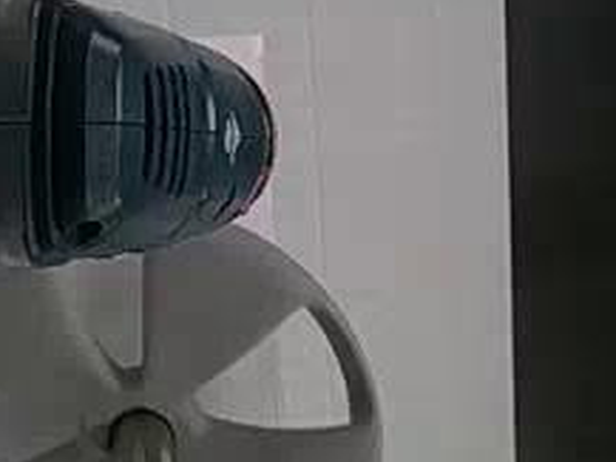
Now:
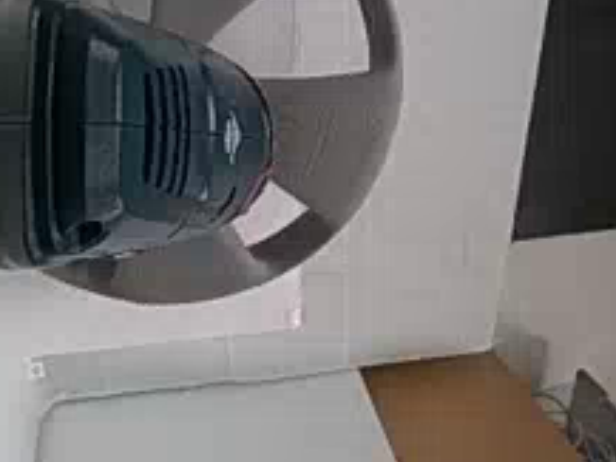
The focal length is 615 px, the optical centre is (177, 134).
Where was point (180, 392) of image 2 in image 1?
out of view
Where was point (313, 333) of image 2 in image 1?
out of view
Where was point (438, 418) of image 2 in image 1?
out of view
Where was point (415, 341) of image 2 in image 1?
out of view
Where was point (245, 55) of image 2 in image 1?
[229, 381]
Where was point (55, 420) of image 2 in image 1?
out of view
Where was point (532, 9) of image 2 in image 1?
[496, 258]
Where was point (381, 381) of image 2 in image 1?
out of view
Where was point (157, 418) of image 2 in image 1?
out of view
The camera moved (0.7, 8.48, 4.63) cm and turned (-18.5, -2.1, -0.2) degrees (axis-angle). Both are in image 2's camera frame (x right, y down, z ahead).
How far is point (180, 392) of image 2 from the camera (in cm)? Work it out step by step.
In image 1: out of view, so can't triangulate
Depth by eye ≈ 130.5 cm
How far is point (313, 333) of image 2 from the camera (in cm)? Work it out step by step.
In image 1: out of view, so can't triangulate
Depth by eye ≈ 127.2 cm
